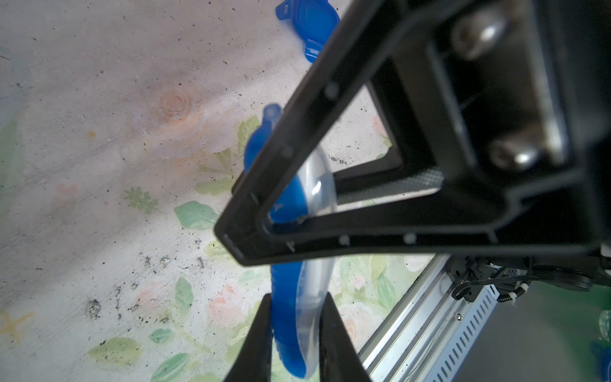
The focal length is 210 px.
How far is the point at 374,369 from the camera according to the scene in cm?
28.9

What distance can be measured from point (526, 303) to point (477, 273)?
0.514 ft

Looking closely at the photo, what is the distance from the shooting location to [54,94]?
0.227m

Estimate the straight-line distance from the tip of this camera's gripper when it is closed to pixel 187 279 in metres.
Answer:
0.195

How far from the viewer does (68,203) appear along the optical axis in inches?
8.52

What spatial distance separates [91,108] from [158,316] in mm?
224

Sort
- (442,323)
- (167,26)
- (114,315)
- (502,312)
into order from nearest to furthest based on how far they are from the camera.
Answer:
(114,315) → (167,26) → (442,323) → (502,312)

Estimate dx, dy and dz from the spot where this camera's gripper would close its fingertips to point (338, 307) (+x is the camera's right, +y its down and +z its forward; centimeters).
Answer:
(5.3, 10.3, 19.1)

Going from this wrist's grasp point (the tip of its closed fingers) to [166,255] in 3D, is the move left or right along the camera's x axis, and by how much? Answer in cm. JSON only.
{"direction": "left", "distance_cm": 14.6}

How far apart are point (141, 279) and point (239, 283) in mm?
101

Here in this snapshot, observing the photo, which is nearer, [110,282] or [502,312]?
[110,282]

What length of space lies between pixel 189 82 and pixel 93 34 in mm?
110

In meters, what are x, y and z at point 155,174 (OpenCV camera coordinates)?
(-0.164, -0.011, 0.244)

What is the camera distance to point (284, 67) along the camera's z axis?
1.038 ft

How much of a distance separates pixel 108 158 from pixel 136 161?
2.5 cm

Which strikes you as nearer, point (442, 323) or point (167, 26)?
point (167, 26)

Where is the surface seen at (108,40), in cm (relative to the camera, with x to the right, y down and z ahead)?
(-22.3, -15.8, 25.0)

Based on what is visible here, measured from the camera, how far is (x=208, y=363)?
0.232 m

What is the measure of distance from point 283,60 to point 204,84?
11.8cm

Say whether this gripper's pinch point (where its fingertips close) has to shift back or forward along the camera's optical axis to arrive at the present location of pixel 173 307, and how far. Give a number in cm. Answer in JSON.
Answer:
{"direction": "forward", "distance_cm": 13.5}

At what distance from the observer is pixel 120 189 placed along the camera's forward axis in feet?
0.761

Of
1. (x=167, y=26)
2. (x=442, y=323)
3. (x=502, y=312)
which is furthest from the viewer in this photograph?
(x=502, y=312)

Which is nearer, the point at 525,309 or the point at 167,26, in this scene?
the point at 167,26

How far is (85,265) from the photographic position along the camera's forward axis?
21.3 centimetres

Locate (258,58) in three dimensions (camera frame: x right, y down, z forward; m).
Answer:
(-0.058, -0.169, 0.305)

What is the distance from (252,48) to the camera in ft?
1.001

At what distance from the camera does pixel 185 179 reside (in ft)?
0.830
